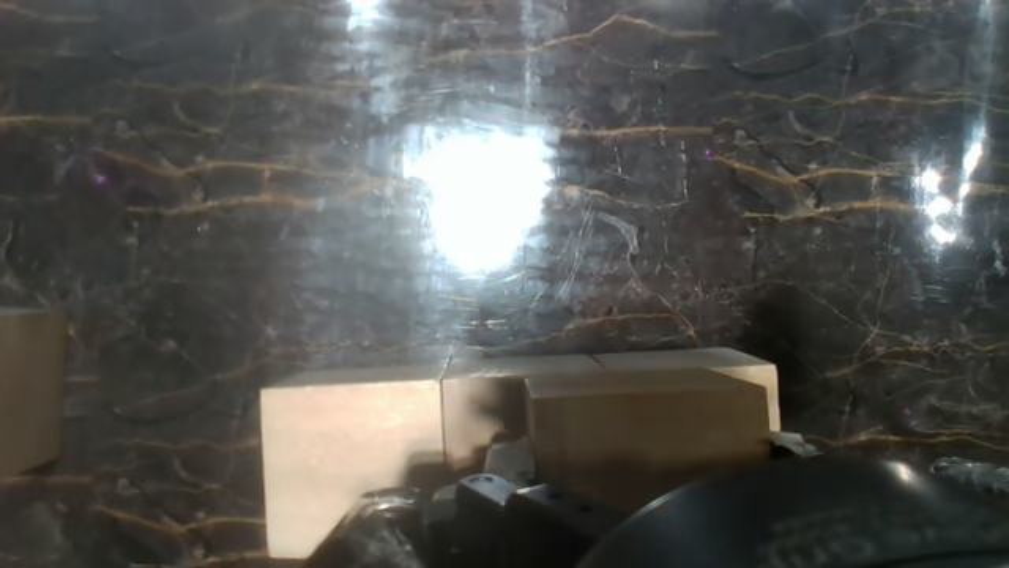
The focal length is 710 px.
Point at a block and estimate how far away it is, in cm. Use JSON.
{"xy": [33, 328], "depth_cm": 27.5}
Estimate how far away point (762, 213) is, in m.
0.307
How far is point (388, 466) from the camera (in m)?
0.242
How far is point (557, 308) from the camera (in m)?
0.303
